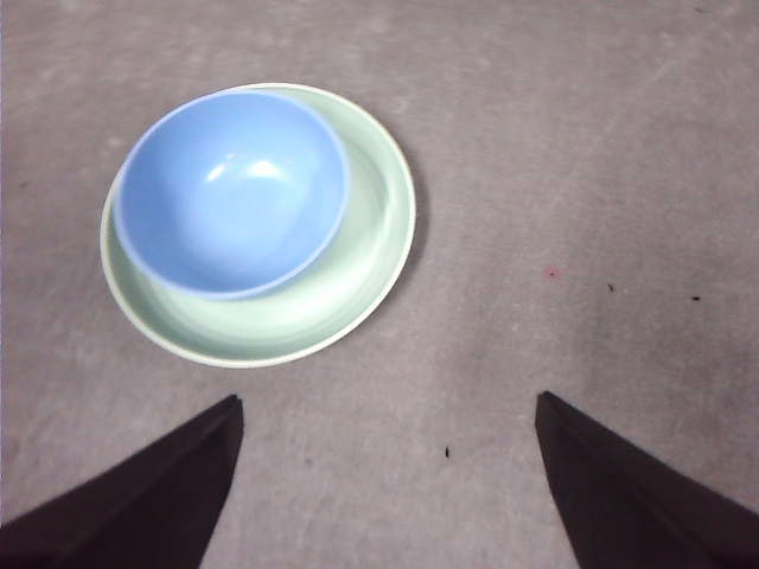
The lateral move that lines the hand up with the plate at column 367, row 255 is 0.6 in to the left.
Relative to the jaws, the side-to-side position of the bowl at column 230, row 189 is 4.4 in to the left.
The plate lies ahead of the gripper tips, along the gripper axis, by 9.1 in.
The approach-axis offset between the TCP and the bowl is 10.5 in.
